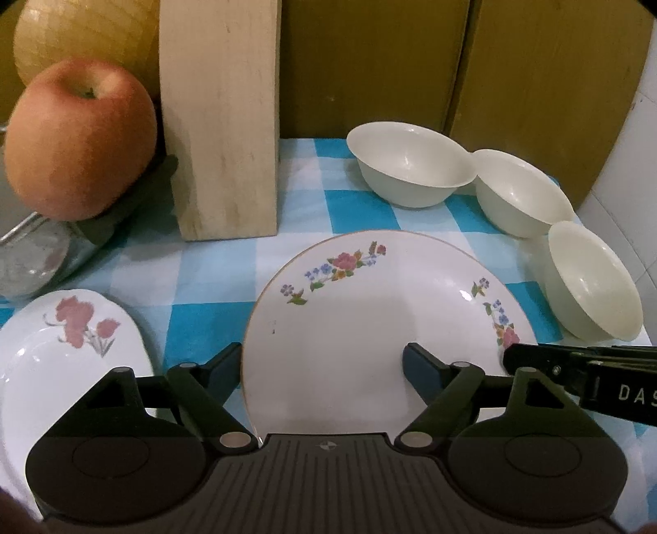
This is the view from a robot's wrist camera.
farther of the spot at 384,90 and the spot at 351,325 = the spot at 384,90
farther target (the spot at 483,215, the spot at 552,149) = the spot at 552,149
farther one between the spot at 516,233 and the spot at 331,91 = the spot at 331,91
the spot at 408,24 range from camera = 22.5 cm
